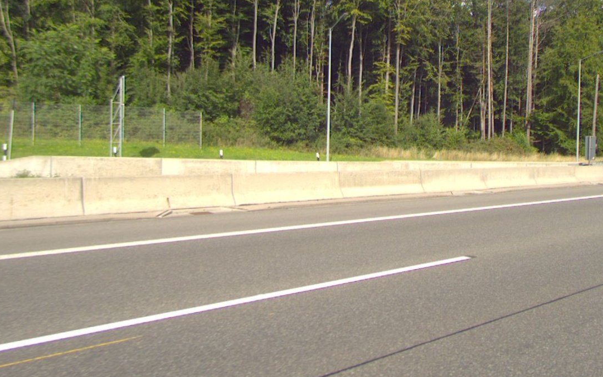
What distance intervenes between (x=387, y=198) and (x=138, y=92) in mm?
35503

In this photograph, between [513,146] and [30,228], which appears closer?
[30,228]

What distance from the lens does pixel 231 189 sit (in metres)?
14.0

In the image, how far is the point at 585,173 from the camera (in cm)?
2465

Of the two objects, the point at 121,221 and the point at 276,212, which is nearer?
the point at 121,221

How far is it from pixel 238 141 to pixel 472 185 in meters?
24.6

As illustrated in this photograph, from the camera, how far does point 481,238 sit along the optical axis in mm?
9027

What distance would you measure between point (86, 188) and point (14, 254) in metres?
4.11

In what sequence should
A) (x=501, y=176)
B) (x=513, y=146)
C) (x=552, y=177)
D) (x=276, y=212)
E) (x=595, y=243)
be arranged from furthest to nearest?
(x=513, y=146), (x=552, y=177), (x=501, y=176), (x=276, y=212), (x=595, y=243)

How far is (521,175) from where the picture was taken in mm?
21518

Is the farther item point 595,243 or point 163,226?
point 163,226

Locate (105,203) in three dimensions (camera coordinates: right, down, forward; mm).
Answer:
(-4134, 284, 12152)

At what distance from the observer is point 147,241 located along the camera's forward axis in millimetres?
8976

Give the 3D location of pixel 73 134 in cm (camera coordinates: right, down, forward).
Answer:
(-1564, -361, 3933)

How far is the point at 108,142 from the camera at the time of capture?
36043 millimetres

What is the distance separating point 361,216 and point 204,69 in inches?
1529

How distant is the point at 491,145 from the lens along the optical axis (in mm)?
54638

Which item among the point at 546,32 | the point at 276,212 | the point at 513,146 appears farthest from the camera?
the point at 546,32

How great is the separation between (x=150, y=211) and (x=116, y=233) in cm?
268

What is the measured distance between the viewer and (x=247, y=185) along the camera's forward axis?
46.7 feet

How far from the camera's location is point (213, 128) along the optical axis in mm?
41525

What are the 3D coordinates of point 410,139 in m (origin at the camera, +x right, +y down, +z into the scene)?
(9.81, -4.25, 49.00)

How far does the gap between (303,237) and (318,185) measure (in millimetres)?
6362
